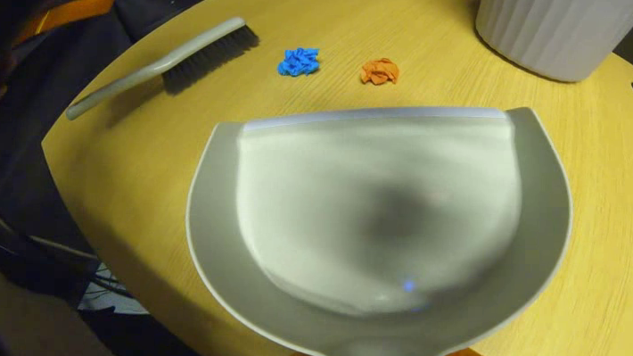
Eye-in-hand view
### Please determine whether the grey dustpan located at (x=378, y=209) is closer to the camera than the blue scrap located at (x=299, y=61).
yes

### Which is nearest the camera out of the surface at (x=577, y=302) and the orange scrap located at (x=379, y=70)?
The closer one is the surface at (x=577, y=302).

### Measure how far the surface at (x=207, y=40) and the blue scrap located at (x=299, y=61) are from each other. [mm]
I get 131mm.

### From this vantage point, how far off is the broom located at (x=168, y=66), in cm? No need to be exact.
Depth: 29cm.

